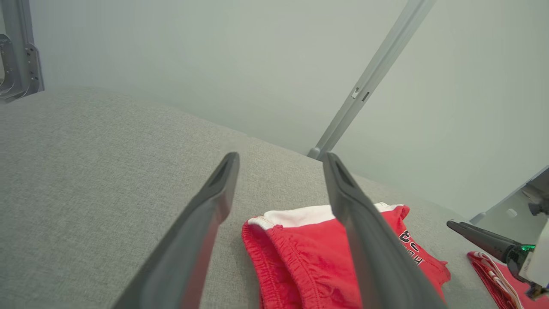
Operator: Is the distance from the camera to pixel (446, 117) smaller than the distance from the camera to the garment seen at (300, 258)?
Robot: no
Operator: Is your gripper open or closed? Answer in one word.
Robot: Open
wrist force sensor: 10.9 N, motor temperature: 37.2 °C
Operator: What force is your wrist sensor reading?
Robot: My wrist force sensor reads 10.9 N.
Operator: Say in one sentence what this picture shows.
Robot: A pair of dark gripper fingers is held above a red and white piece of clothing on a grey surface.
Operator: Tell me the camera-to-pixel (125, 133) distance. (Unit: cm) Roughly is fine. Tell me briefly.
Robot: The distance between the lens and pixel (125, 133) is 30 centimetres.
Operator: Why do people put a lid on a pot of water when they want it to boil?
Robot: The lid keeps heat in, so the water boils sooner.
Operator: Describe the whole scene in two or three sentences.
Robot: A red garment with white parts and some dark lettering lies on a grey, fabric-like surface, with my two dark gripper fingers in front of it. At the right edge there is a dark device with a pointed finger, and more red fabric beside it. Behind the surface is a plain pale wall or panel with a metal strip running up it.
